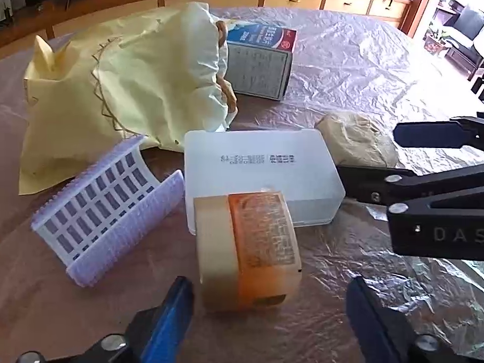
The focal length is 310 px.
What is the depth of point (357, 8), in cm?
173.2
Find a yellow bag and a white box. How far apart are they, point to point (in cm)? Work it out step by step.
Yellow bag: pixel (148, 72), depth ~ 15.3 cm
White box: pixel (291, 163), depth ~ 15.3 cm
Offset across the image ~ 9.8 cm
Depth offset = 15.3 - 15.3 = 0.0 cm
Straight-line distance = sqrt(offset across the image**2 + depth offset**2) = sqrt(9.8**2 + 0.0**2) = 9.8 cm
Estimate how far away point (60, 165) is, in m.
0.137
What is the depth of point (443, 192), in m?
0.110
